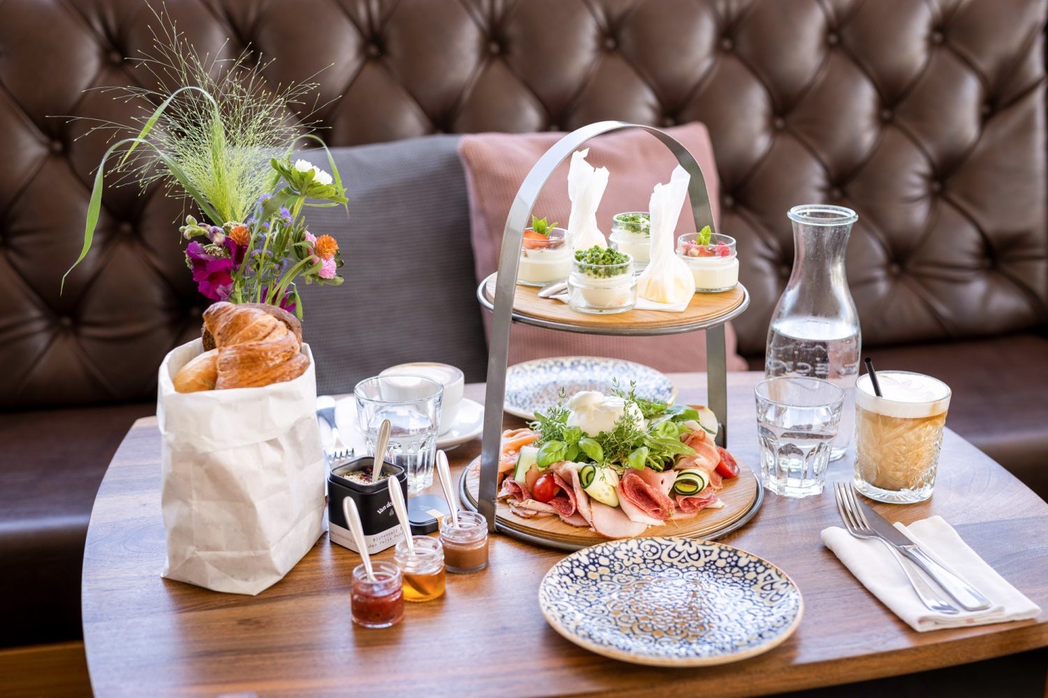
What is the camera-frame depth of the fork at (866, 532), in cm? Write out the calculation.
Edge pixels: (834, 483), (948, 614)
Actual size across the line of sight: about 22.2 cm
Size in pixels = sqrt((948 - 834)^2 + (614 - 483)^2) = 174 px
Focal length: about 970 px
Depth = focal length * actual size / size in pixels = 970 * 22.2 / 174 = 123.8 cm
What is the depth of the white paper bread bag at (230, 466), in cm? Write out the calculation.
Edge pixels: (198, 338), (211, 590)
Actual size across the line of sight: about 28.9 cm
Size in pixels = sqrt((211 - 198)^2 + (590 - 338)^2) = 252 px
Depth = focal length * actual size / size in pixels = 970 * 28.9 / 252 = 111.2 cm
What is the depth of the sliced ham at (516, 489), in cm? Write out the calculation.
Edge pixels: (498, 494), (530, 493)
Actual size across the line of sight: about 4.4 cm
Size in pixels = sqrt((530 - 498)^2 + (494 - 493)^2) = 32 px
Depth = focal length * actual size / size in pixels = 970 * 4.4 / 32 = 133.4 cm
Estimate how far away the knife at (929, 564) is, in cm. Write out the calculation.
Edge pixels: (857, 502), (986, 609)
Actual size across the line of sight: about 19.8 cm
Size in pixels = sqrt((986 - 857)^2 + (609 - 502)^2) = 168 px
Depth = focal length * actual size / size in pixels = 970 * 19.8 / 168 = 114.3 cm
